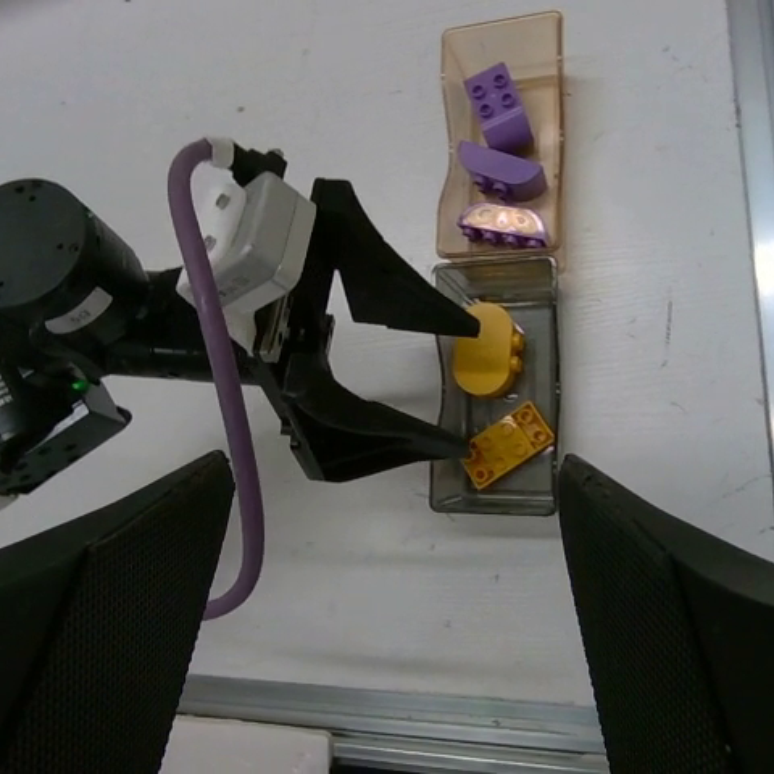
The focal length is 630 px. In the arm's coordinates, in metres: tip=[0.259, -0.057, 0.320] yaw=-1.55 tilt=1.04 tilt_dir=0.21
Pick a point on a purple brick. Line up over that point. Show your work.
Purple brick: pixel (492, 92)
Where the gripper would land: (549, 471)
Gap right in the picture ~ -0.028 m
Gap up in the picture ~ 0.260 m
Picture right, in the arm's axes = (cos(yaw), sin(yaw)) = (cos(-1.55), sin(-1.55)) = (0.021, -1.000)
Picture up, in the arm's axes = (-sin(yaw), cos(yaw)) = (1.000, 0.021)
Move = gap right * picture right + gap up * picture up = -0.028 * (0.021, -1.000) + 0.260 * (1.000, 0.021) = (0.259, 0.033) m
New position = tip + move = (0.259, -0.057) + (0.259, 0.033) = (0.518, -0.024) m
Length of the move = sqrt(0.259**2 + 0.033**2) = 0.261 m
Lined up before the move (within 0.02 m)? 0.261 >= 0.02, so no
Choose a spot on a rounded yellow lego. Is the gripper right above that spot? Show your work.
Rounded yellow lego: pixel (486, 363)
Where the gripper would land: (549, 471)
Gap right in the picture ~ -0.037 m
Gap up in the picture ~ 0.072 m
Picture right, in the arm's axes = (cos(yaw), sin(yaw)) = (cos(-1.55), sin(-1.55)) = (0.021, -1.000)
Picture up, in the arm's axes = (-sin(yaw), cos(yaw)) = (1.000, 0.021)
Move = gap right * picture right + gap up * picture up = -0.037 * (0.021, -1.000) + 0.072 * (1.000, 0.021) = (0.071, 0.039) m
New position = tip + move = (0.259, -0.057) + (0.071, 0.039) = (0.330, -0.018) m
Length of the move = sqrt(0.071**2 + 0.039**2) = 0.081 m
Lined up (within 0.02 m)? 0.081 >= 0.02, so no
